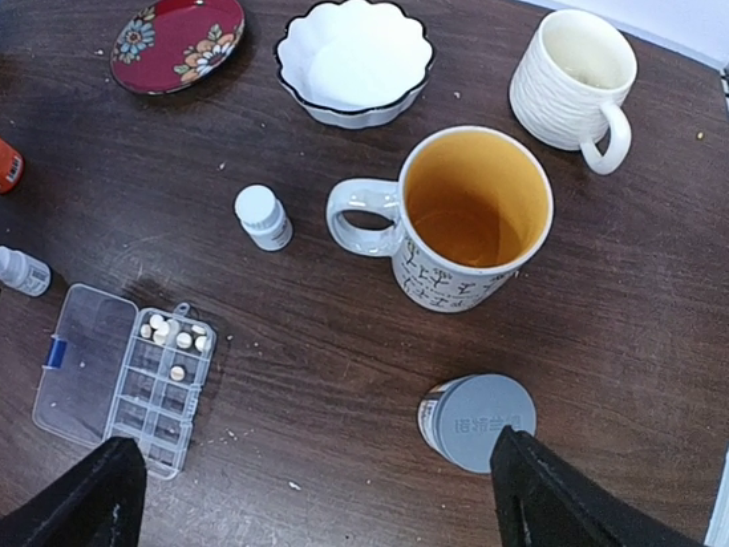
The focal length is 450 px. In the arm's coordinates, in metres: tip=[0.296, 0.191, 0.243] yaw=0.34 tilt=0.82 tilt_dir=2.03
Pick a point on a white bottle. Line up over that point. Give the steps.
White bottle: pixel (260, 214)
Spot straight below the gripper: (359, 424)
Error right in the picture ≈ -0.060 m
Error up in the picture ≈ 0.143 m
Picture right, in the arm's axes = (cos(yaw), sin(yaw)) = (cos(0.34), sin(0.34)) = (0.943, 0.333)
Picture up, in the arm's axes = (-sin(yaw), cos(yaw)) = (-0.333, 0.943)
Move = error right × picture right + error up × picture up = -0.060 × (0.943, 0.333) + 0.143 × (-0.333, 0.943) = (-0.104, 0.115) m
New position = tip + move = (0.296, 0.191) + (-0.104, 0.115) = (0.192, 0.306) m
Distance to move = √((-0.104)² + 0.115²) = 0.155 m
Lined up before moving (within 0.02 m)? 0.155 ≥ 0.02, so no
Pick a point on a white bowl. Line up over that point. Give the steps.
White bowl: pixel (355, 61)
Spot straight below the gripper: (359, 424)
Error right in the picture ≈ 0.014 m
Error up in the picture ≈ 0.314 m
Picture right, in the arm's axes = (cos(yaw), sin(yaw)) = (cos(0.34), sin(0.34)) = (0.943, 0.333)
Picture up, in the arm's axes = (-sin(yaw), cos(yaw)) = (-0.333, 0.943)
Move = error right × picture right + error up × picture up = 0.014 × (0.943, 0.333) + 0.314 × (-0.333, 0.943) = (-0.091, 0.301) m
New position = tip + move = (0.296, 0.191) + (-0.091, 0.301) = (0.205, 0.492) m
Distance to move = √((-0.091)² + 0.301²) = 0.314 m
Lined up before moving (within 0.02 m)? 0.314 ≥ 0.02, so no
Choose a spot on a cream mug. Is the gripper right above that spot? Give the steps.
Cream mug: pixel (468, 207)
Spot straight below the gripper: (359, 424)
Error right in the picture ≈ 0.089 m
Error up in the picture ≈ 0.150 m
Picture right, in the arm's axes = (cos(yaw), sin(yaw)) = (cos(0.34), sin(0.34)) = (0.943, 0.333)
Picture up, in the arm's axes = (-sin(yaw), cos(yaw)) = (-0.333, 0.943)
Move = error right × picture right + error up × picture up = 0.089 × (0.943, 0.333) + 0.150 × (-0.333, 0.943) = (0.034, 0.171) m
New position = tip + move = (0.296, 0.191) + (0.034, 0.171) = (0.330, 0.362) m
Distance to move = √(0.034² + 0.171²) = 0.174 m
Lined up (within 0.02 m)? 0.174 ≥ 0.02, so no
